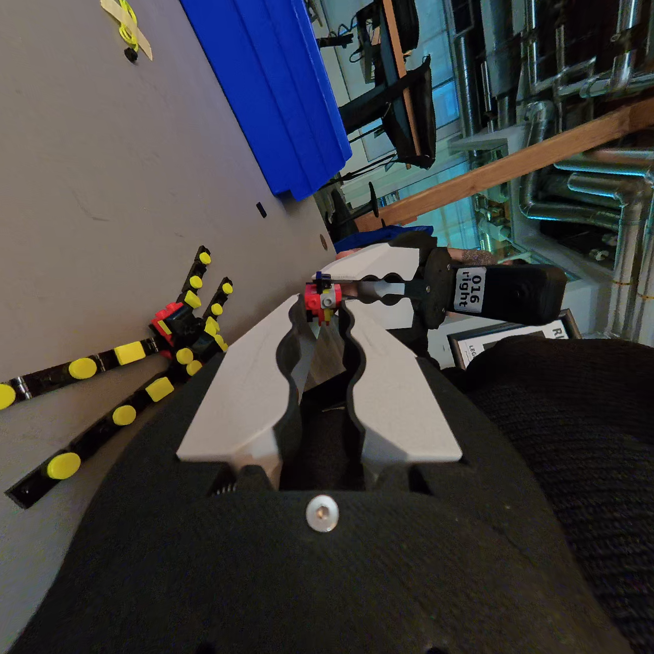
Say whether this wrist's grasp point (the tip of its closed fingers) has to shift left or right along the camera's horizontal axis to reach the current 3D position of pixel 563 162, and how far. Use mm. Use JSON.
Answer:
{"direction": "right", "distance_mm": 2167}

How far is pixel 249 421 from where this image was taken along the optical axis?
7.2cm

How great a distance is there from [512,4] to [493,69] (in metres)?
0.606

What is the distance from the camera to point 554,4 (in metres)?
2.840

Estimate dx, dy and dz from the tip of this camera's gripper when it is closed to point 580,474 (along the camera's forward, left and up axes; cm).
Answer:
(1.3, -15.3, -10.4)

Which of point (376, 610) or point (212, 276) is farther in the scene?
point (212, 276)

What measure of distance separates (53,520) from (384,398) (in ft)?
0.384

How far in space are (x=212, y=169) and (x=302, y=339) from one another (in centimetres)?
18.6

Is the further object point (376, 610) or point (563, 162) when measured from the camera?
point (563, 162)

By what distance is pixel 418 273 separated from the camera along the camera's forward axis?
0.751 feet

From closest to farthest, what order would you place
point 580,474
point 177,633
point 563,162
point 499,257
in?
1. point 177,633
2. point 580,474
3. point 563,162
4. point 499,257

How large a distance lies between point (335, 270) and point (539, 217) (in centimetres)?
398.6

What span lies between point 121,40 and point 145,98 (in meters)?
0.036

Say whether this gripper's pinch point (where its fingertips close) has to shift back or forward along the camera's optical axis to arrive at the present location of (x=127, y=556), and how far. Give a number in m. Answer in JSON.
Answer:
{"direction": "back", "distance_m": 0.107}

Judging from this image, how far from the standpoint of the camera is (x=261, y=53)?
278 mm

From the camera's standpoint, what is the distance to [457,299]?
25.8 cm

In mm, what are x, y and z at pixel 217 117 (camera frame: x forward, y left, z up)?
(277, 110, 212)

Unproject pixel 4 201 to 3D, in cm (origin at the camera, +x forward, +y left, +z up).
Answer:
(10.3, 12.1, 4.7)

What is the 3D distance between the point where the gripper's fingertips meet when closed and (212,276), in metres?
0.101

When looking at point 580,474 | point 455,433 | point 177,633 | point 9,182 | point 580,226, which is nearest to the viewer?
point 177,633

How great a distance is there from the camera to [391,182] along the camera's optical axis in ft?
15.160

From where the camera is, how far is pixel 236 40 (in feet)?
0.906

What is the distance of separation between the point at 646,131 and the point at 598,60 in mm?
1041

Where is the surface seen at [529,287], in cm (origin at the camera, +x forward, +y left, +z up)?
(20.0, -14.8, 2.8)

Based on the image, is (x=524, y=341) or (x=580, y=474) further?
(x=524, y=341)

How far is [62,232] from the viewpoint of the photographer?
11.8 centimetres

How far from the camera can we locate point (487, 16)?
137.02 inches
